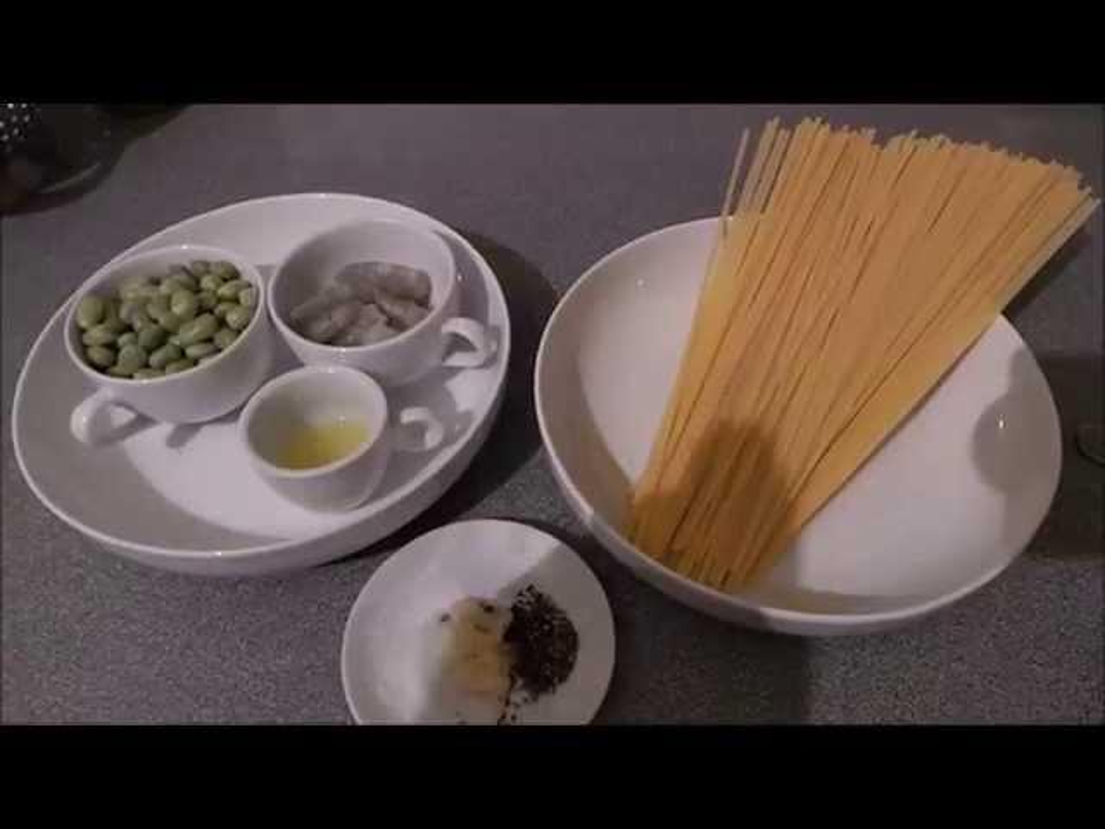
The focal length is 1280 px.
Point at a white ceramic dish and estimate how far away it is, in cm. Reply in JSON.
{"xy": [867, 525], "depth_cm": 57.9}
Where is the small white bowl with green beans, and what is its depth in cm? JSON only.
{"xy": [170, 337], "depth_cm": 61.1}
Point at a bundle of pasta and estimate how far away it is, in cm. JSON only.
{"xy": [831, 327], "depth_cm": 59.6}
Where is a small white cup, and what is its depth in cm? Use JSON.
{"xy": [408, 342], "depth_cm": 59.2}
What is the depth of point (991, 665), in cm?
55.9
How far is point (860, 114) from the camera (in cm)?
80.0
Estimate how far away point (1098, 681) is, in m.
0.55
